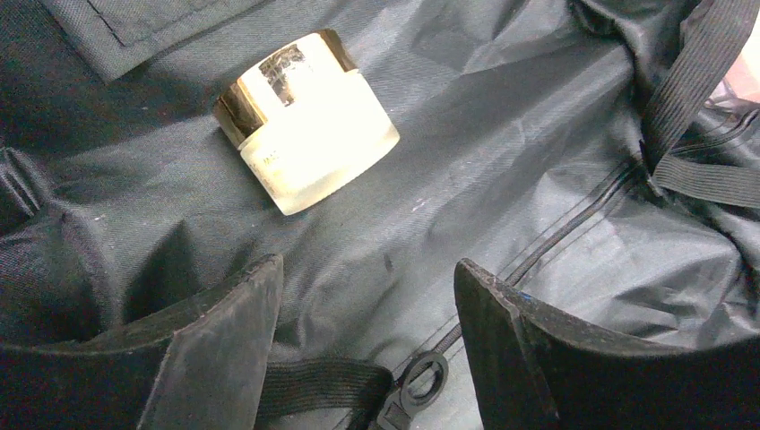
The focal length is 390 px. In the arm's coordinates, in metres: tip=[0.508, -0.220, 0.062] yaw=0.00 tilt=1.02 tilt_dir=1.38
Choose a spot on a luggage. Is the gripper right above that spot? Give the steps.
Luggage: at (538, 117)
Going straight down, the gripper lands at: (353, 264)
Error right in the image ~ 0.095 m
Error up in the image ~ 0.075 m
Image right, in the arm's axes = (cos(yaw), sin(yaw)) = (cos(0.00), sin(0.00)) = (1.000, 0.000)
Image up, in the arm's axes = (-sin(yaw), cos(yaw)) = (0.000, 1.000)
Move = error right * image right + error up * image up = 0.095 * (1.000, 0.000) + 0.075 * (0.000, 1.000) = (0.095, 0.075) m
New position = tip + move = (0.508, -0.220) + (0.095, 0.075) = (0.603, -0.145) m
Distance to move = sqrt(0.095**2 + 0.075**2) = 0.121 m
Lined up (within 0.02 m)? 0.121 >= 0.02, so no
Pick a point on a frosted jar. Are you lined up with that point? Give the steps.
Frosted jar: at (308, 125)
Going straight down, the gripper lands at: (353, 264)
Error right in the image ~ -0.027 m
Error up in the image ~ 0.043 m
Image right, in the arm's axes = (cos(yaw), sin(yaw)) = (cos(0.00), sin(0.00)) = (1.000, 0.000)
Image up, in the arm's axes = (-sin(yaw), cos(yaw)) = (0.000, 1.000)
Move = error right * image right + error up * image up = -0.027 * (1.000, 0.000) + 0.043 * (0.000, 1.000) = (-0.027, 0.043) m
New position = tip + move = (0.508, -0.220) + (-0.027, 0.043) = (0.481, -0.177) m
Distance to move = sqrt((-0.027)**2 + 0.043**2) = 0.051 m
Lined up (within 0.02 m)? 0.051 >= 0.02, so no
